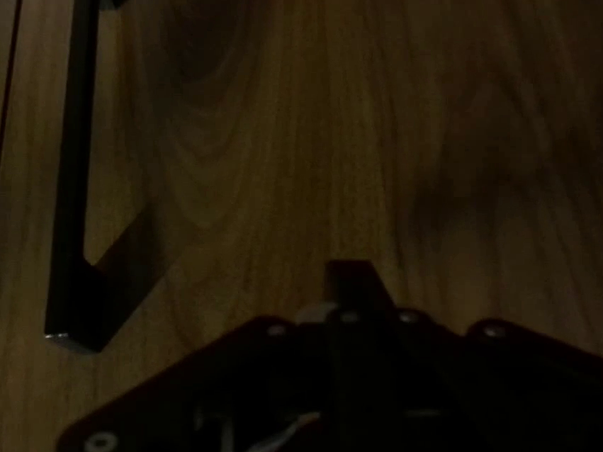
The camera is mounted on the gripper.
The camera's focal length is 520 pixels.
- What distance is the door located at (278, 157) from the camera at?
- Looks like 24 cm.
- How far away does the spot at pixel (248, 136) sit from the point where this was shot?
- The camera is 24 cm from the spot at pixel (248, 136).
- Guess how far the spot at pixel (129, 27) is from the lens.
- Roughly 27 cm from the viewpoint.
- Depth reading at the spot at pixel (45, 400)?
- About 20 cm from the camera.
